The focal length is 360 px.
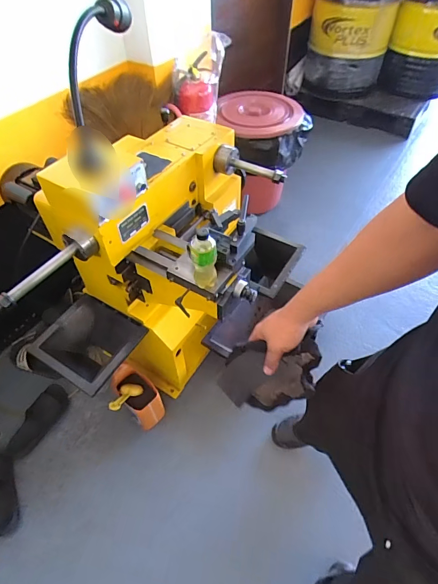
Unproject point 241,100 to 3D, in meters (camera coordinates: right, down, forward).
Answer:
(0.119, -1.032, 1.933)

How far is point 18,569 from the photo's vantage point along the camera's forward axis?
106.9cm

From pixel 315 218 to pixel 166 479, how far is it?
148.2 cm

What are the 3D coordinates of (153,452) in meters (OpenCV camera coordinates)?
(-0.235, 0.572, 1.281)

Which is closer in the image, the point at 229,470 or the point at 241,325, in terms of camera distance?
the point at 229,470

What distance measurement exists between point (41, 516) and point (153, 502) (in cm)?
35.2

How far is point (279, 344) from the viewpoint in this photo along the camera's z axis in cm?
57.5

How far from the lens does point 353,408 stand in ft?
1.90

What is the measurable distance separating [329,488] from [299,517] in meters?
0.13

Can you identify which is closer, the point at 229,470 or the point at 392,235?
the point at 392,235

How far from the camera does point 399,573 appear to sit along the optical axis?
1.527ft

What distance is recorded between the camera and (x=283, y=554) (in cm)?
108.9

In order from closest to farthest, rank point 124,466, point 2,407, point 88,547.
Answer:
point 88,547 < point 124,466 < point 2,407

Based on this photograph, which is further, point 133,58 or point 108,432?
point 133,58

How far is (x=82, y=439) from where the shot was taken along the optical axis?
4.274 feet

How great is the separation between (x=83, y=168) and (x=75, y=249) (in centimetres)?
21.1

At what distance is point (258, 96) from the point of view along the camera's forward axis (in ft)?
6.35

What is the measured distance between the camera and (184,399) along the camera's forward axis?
1389 millimetres

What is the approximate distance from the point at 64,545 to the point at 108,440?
1.043 ft

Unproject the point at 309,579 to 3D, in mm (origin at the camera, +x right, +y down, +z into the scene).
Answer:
(264, 839, 1046)

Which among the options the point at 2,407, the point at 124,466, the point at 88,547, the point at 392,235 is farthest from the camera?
the point at 2,407

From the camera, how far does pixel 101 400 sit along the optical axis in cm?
142.1

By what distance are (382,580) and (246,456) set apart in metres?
0.77
